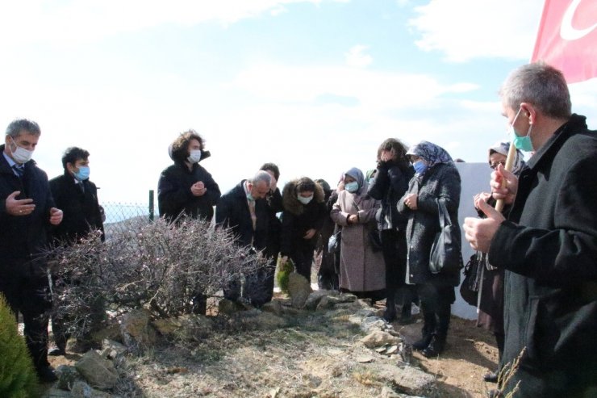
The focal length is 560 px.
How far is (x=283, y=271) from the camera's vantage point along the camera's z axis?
7344 mm

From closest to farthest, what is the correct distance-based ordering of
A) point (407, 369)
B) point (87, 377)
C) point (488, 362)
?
point (87, 377)
point (407, 369)
point (488, 362)

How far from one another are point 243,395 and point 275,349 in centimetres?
76

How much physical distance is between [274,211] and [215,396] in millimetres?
3191

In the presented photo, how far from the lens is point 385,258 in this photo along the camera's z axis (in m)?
6.31

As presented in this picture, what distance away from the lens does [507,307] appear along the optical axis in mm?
2223

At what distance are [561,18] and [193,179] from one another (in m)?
3.61

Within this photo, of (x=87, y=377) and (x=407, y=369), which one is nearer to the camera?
(x=87, y=377)

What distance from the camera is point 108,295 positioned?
4305 millimetres

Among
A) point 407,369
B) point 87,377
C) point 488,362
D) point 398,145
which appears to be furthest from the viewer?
point 398,145

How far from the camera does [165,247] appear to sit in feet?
14.5

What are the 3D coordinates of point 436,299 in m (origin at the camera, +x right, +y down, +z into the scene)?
(1.26, 0.91, 5.07)

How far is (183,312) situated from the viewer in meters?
4.57

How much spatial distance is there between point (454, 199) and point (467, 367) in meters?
1.50

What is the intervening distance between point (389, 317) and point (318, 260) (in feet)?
8.70

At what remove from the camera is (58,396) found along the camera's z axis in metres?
3.23

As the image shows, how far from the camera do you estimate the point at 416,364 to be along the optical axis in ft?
15.5

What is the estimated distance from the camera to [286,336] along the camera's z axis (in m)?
4.46

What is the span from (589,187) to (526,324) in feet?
1.75

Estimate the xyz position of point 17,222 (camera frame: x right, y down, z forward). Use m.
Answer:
(-2.11, 0.18, 4.18)

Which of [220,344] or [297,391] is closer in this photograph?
[297,391]

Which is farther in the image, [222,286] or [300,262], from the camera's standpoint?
[300,262]

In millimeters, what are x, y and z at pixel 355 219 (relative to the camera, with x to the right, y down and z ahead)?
(655, 242, 6410)
